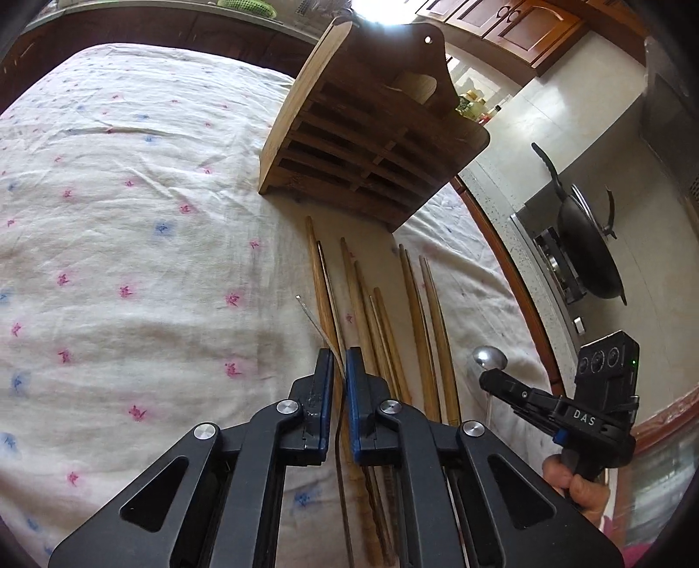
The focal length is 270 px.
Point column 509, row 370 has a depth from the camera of 25.7 cm.
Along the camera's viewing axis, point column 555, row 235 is 52.6 cm out.
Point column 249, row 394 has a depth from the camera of 11.3 cm.
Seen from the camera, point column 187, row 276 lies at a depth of 12.4 cm.
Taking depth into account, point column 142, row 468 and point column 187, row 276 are 9.6 cm apart.
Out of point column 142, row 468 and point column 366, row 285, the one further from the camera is point column 366, row 285.
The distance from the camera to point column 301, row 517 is 9.0 cm.
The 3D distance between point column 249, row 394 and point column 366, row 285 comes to 11.5 cm.
